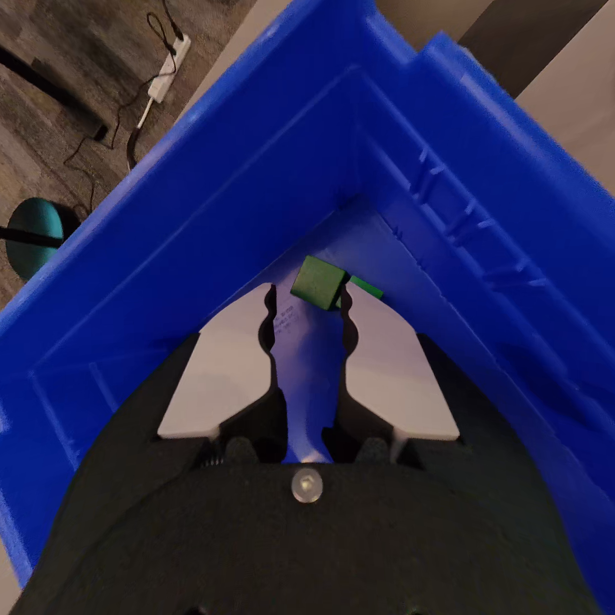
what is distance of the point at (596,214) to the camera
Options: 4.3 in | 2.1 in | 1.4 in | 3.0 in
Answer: 2.1 in
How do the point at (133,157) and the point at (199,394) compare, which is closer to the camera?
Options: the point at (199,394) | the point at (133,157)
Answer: the point at (199,394)
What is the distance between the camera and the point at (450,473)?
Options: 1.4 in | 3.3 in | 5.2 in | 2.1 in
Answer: 2.1 in
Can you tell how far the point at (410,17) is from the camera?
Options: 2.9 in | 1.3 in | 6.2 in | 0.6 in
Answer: 6.2 in
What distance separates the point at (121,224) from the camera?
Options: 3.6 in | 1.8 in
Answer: 3.6 in
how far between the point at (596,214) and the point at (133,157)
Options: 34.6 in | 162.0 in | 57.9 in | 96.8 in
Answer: 57.9 in
